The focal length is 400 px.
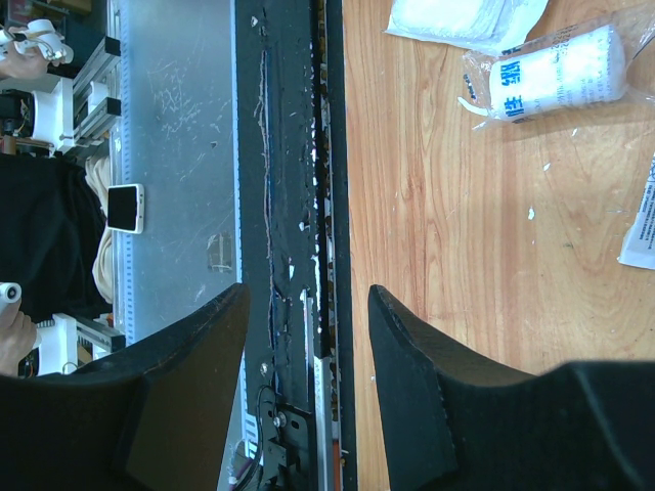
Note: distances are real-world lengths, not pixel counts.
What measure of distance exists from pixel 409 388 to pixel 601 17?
206 millimetres

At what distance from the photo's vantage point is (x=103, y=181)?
916 millimetres

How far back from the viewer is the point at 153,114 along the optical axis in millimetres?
602

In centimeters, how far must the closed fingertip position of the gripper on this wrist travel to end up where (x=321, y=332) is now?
20.6

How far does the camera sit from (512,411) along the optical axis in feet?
0.147

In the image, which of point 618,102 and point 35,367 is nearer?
point 618,102

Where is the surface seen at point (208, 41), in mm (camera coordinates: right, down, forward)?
(-141, -244, 479)

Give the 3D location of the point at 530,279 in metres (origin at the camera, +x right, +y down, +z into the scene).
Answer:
(0.115, 0.021, 0.221)

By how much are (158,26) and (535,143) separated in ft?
1.928

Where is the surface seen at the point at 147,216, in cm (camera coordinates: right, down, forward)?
(-27.5, -4.1, 61.8)

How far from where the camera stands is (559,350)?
211 millimetres

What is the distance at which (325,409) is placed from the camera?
0.351 metres

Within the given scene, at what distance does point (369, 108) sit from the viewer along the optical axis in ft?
0.994

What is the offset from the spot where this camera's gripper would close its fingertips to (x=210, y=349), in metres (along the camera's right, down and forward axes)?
(-0.023, 0.008, -0.047)

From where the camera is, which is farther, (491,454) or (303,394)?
(303,394)

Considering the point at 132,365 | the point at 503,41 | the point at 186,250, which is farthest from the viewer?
the point at 186,250

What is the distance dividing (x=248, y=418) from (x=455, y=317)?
0.277 metres

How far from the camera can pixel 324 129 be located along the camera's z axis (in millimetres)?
349

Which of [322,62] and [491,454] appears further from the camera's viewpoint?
[322,62]

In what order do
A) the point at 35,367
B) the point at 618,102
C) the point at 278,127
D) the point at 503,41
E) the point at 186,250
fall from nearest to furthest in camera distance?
1. the point at 618,102
2. the point at 503,41
3. the point at 278,127
4. the point at 186,250
5. the point at 35,367

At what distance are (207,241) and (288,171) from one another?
0.167 meters

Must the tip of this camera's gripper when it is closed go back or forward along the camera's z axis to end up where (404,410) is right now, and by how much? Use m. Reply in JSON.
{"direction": "back", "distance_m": 0.063}

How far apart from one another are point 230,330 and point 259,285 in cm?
28.5

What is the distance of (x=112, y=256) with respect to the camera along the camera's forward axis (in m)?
0.887

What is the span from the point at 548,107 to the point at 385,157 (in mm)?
118

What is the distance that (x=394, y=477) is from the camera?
99 mm

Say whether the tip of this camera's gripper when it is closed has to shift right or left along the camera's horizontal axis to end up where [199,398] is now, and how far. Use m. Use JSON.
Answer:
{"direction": "left", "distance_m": 0.023}
